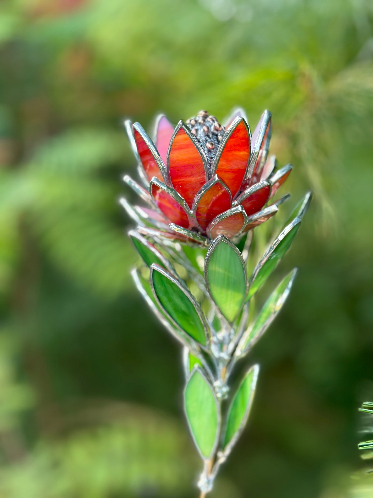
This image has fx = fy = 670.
- width of the glass suncatcher: 9 centimeters
- width (the green glass leaf at column 202, row 413): 2 centimeters
- longest side of the green glass leaf at column 202, row 413: 6 centimeters
- the light green leaf at column 239, row 408 length: 6 centimeters
- est. length of the glass suncatcher: 22 centimeters
